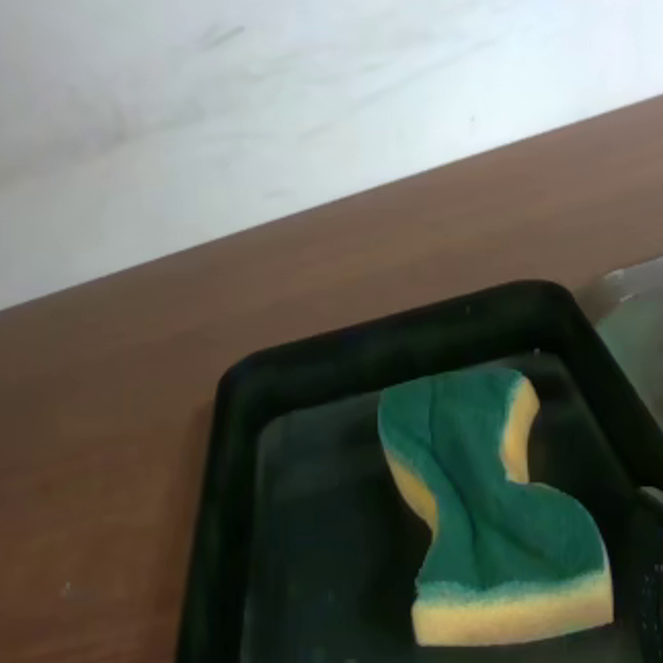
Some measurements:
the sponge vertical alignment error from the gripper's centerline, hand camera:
Down by 4.3 in.
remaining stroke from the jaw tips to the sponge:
3.3 in.
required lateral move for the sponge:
Right.
